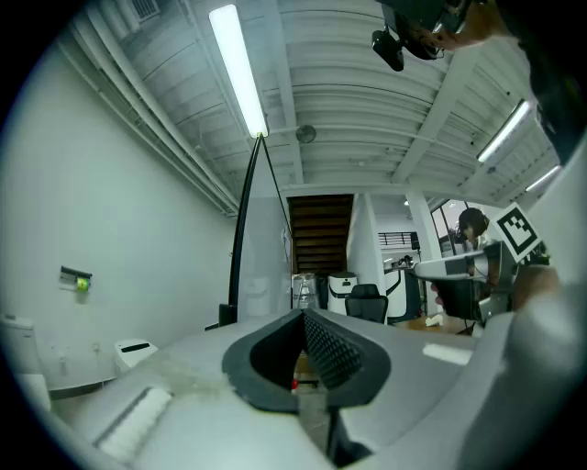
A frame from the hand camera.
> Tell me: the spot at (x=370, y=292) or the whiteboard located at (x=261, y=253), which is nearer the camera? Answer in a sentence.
Of the spot at (x=370, y=292) and the whiteboard located at (x=261, y=253), the shallower in depth is the whiteboard located at (x=261, y=253).
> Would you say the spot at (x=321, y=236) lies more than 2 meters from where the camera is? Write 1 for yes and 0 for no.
1
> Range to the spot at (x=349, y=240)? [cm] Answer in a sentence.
The depth of the spot at (x=349, y=240) is 305.2 centimeters.
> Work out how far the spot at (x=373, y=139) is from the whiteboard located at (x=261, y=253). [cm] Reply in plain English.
Straight-line distance, the spot at (x=373, y=139) to the whiteboard located at (x=261, y=253): 199.7 centimeters.
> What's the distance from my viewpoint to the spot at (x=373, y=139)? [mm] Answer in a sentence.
From the viewpoint of this photo, the spot at (x=373, y=139) is 1454 millimeters away.
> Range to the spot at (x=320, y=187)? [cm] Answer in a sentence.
Along the camera's viewing axis, the spot at (x=320, y=187) is 208.1 centimeters out.
